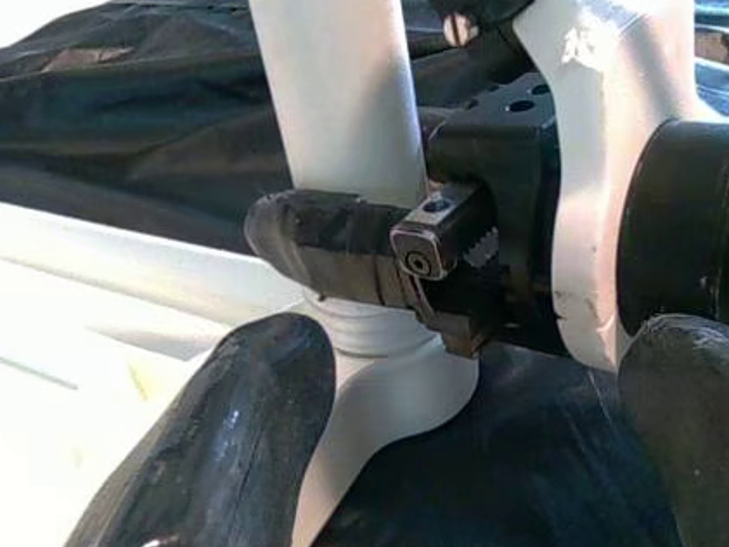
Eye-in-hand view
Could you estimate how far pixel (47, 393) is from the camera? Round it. Around 24 cm.
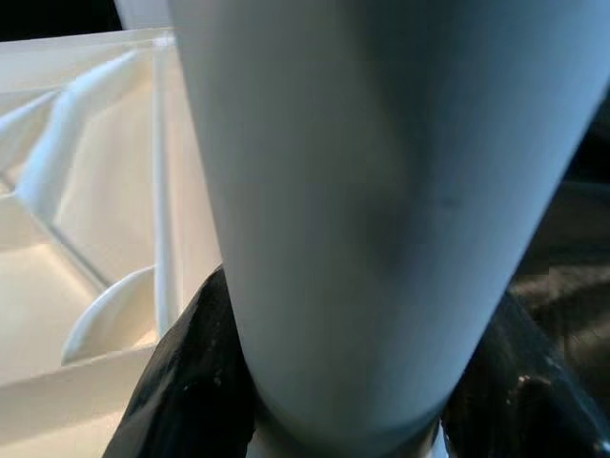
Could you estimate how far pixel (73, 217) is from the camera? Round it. Around 20 cm.
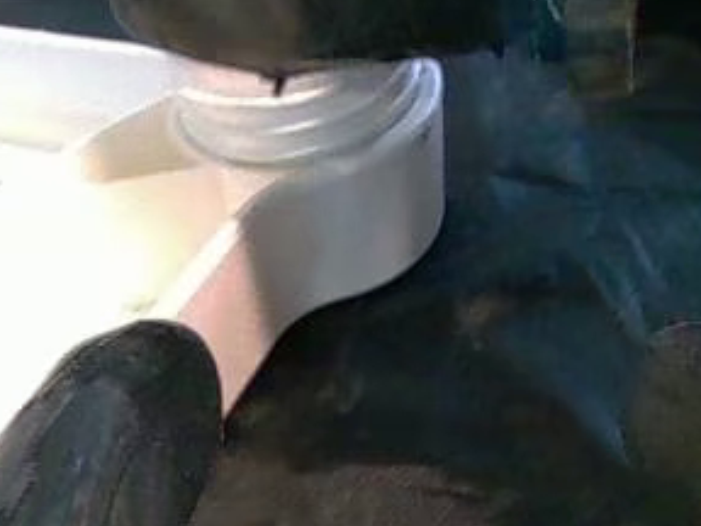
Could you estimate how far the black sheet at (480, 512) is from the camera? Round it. Around 16 cm.
